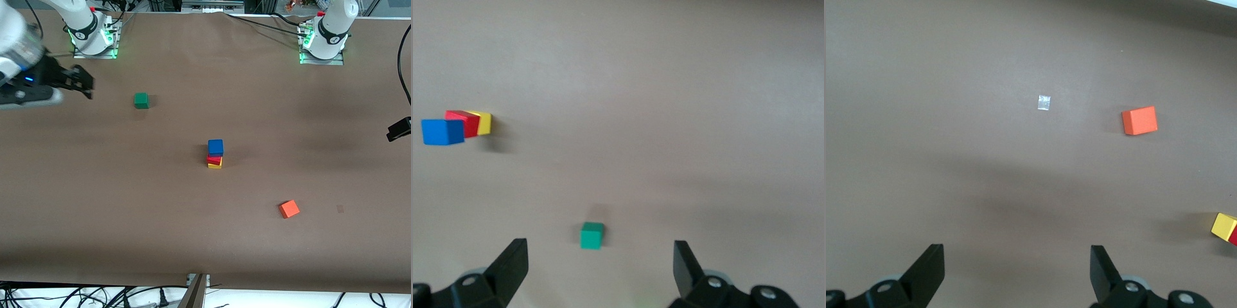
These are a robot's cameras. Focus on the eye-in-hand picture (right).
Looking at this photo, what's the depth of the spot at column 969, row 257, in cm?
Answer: roughly 57.9 centimeters
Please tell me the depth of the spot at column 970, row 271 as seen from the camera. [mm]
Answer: roughly 584 millimeters
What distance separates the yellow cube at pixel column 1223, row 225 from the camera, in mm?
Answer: roughly 541 millimeters
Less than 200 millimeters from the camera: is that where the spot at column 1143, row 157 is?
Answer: no
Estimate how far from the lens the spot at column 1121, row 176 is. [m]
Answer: roughly 0.554 meters
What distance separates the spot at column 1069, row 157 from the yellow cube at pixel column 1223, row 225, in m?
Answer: roughly 0.372 meters
